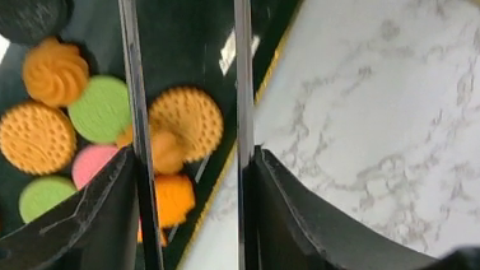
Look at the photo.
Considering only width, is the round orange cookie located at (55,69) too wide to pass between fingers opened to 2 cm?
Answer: yes
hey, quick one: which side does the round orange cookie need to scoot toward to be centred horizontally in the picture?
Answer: right
